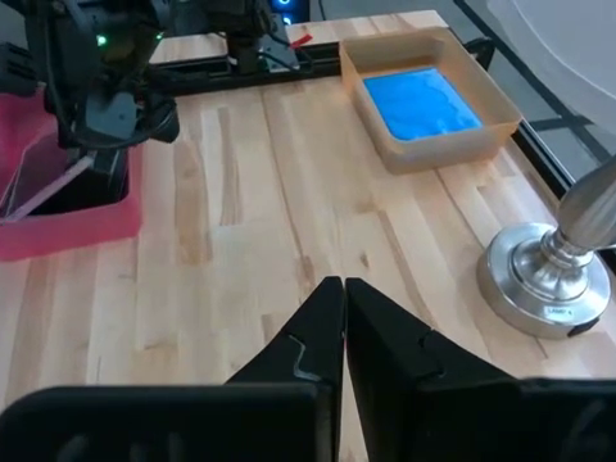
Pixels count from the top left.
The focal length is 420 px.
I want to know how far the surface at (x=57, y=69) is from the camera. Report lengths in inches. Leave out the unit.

13.5

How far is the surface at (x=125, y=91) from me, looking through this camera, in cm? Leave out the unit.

40.3

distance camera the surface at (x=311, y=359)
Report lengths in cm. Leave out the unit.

6.4

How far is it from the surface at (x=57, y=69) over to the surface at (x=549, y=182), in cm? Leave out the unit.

58.1

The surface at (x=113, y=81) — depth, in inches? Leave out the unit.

14.9

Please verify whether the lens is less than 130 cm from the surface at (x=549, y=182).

yes

